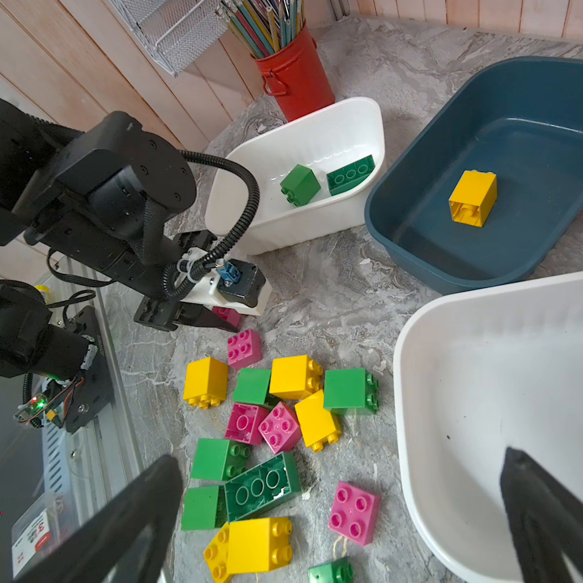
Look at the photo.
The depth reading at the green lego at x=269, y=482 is 28.2 centimeters.
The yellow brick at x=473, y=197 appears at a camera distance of 31.8 centimeters.
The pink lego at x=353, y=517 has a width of 3.5 centimeters.
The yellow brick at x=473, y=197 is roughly 4.1 centimeters across.
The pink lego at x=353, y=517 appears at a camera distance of 24.7 centimeters.
